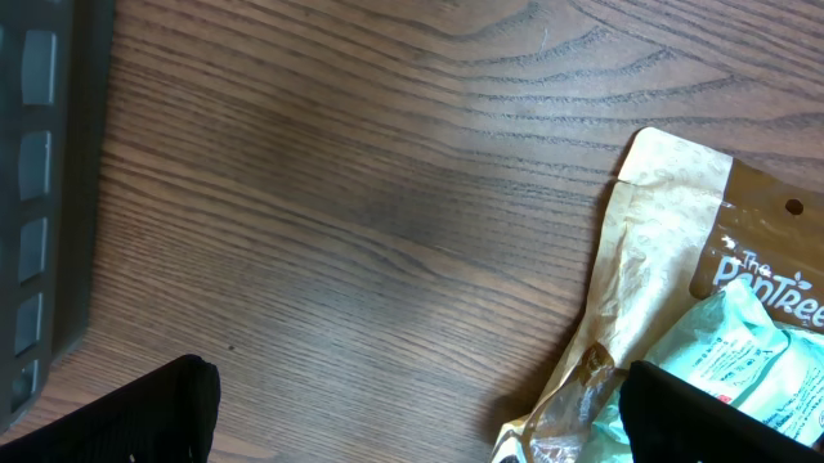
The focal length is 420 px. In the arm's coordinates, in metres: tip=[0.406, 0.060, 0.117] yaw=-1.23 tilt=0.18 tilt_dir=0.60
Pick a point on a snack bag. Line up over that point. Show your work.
Snack bag: pixel (711, 225)
Going straight down, the gripper lands at: (423, 232)
Error right in the image: about 0.130 m
Error up in the image: about 0.011 m
Image right, in the arm's axes = (cos(yaw), sin(yaw)) = (cos(-1.23), sin(-1.23)) = (0.334, -0.942)
Image up, in the arm's axes = (-sin(yaw), cos(yaw)) = (0.942, 0.334)
Move = error right * image right + error up * image up = 0.130 * (0.334, -0.942) + 0.011 * (0.942, 0.334) = (0.054, -0.119) m
New position = tip + move = (0.406, 0.060) + (0.054, -0.119) = (0.460, -0.059) m
Length of the move = sqrt(0.054^2 + (-0.119)^2) = 0.131 m
Already lined up (within 0.02 m)? 0.131 >= 0.02, so no
